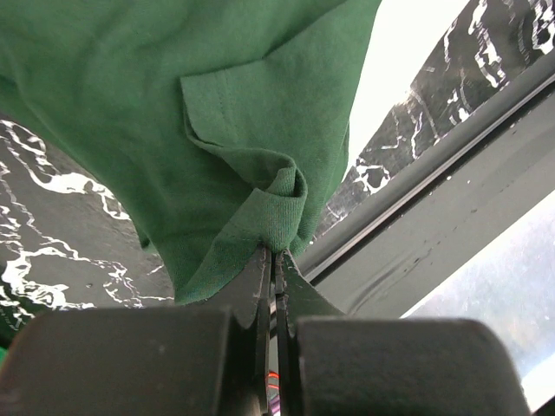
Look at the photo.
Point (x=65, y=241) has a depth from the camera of 9.9 in.
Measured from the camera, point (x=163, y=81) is 8.0 in away.
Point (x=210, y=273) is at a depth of 6.3 in.
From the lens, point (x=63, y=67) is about 7.4 in away.
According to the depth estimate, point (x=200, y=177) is 8.8 in from the camera.
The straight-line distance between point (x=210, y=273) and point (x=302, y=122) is 4.4 in.
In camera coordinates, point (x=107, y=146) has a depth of 8.4 in.
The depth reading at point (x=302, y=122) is 8.4 in.
